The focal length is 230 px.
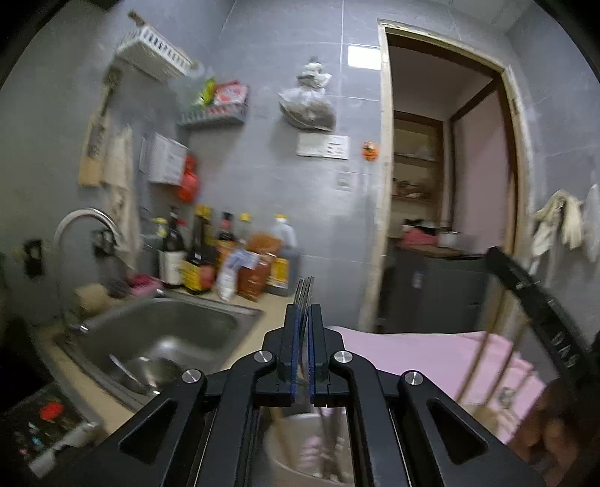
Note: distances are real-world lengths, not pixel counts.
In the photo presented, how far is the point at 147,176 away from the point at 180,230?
0.729 ft

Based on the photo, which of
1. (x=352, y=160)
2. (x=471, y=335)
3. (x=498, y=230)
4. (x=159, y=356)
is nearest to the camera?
(x=471, y=335)

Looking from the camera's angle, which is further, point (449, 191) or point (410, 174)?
point (410, 174)

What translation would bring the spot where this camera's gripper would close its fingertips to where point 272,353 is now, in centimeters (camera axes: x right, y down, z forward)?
(-1.1, 0.3, -4.9)

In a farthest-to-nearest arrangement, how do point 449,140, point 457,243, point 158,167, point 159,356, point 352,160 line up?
1. point 449,140
2. point 457,243
3. point 352,160
4. point 158,167
5. point 159,356

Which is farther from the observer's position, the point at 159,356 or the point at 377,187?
the point at 377,187

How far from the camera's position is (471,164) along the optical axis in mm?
1304

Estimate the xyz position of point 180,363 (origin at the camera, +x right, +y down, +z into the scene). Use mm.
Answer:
(-310, 286, 484)

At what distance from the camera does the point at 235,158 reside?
0.772 metres

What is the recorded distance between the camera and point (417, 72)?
1238 millimetres

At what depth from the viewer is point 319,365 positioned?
3.07 inches

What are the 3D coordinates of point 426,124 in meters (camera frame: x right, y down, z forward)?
(1.192, -1.219, 1.698)

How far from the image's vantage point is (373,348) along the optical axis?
42.7cm

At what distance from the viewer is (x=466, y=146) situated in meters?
1.345

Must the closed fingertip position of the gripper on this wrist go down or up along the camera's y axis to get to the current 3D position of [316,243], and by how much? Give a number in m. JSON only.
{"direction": "up", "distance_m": 0.067}

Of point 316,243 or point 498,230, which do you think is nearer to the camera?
point 316,243

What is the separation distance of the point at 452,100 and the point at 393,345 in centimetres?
218.2

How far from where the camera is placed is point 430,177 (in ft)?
6.130

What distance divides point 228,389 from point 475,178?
1873 mm

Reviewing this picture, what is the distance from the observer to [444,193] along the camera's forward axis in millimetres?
1744

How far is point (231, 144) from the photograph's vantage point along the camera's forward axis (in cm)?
76.6

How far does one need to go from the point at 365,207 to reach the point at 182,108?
786 mm

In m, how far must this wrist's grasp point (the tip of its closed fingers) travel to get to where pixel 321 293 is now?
0.679

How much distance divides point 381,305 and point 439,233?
2.439 feet

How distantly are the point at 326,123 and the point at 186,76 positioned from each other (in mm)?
598

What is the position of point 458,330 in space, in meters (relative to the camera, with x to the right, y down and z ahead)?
(0.955, 0.475, 1.103)

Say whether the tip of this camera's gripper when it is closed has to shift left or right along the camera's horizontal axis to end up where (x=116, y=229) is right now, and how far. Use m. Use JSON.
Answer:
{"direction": "left", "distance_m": 0.335}
